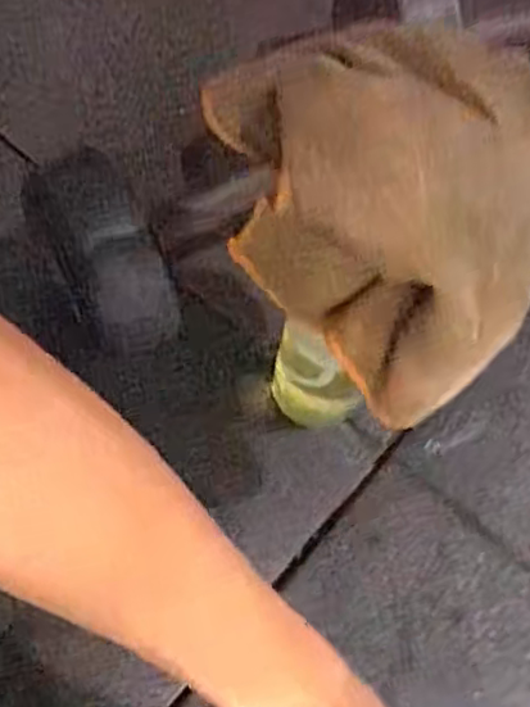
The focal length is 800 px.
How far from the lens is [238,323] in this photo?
0.57 m

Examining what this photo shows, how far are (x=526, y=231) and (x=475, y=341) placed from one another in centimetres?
5.2

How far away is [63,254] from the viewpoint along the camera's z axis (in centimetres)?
50.9

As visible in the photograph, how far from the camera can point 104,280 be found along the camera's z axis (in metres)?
0.53

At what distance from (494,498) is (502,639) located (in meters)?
0.10

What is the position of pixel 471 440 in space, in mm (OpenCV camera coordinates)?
(152, 65, 588)

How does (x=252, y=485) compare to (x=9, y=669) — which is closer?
(x=9, y=669)

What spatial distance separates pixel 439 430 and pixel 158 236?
244mm

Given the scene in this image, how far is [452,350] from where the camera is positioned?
0.38 m

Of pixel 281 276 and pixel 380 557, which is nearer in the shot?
pixel 281 276

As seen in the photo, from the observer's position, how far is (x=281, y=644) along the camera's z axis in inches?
12.18

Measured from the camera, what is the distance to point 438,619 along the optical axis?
54.1 cm

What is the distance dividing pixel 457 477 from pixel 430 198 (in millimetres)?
298

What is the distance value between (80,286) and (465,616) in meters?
0.34

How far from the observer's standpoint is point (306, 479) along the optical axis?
0.57 metres

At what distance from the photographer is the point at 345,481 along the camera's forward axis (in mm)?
570

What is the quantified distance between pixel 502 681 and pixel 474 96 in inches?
15.10

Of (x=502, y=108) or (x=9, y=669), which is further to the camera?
(x=9, y=669)

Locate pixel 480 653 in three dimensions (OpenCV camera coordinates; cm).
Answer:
(15.1, 20.8, 53.2)

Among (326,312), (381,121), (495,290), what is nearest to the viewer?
(381,121)

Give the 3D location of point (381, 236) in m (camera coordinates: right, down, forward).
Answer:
(0.048, -0.046, 0.340)

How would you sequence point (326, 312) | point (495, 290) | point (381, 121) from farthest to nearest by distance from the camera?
point (326, 312) > point (495, 290) > point (381, 121)

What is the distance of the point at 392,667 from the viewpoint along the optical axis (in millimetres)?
526
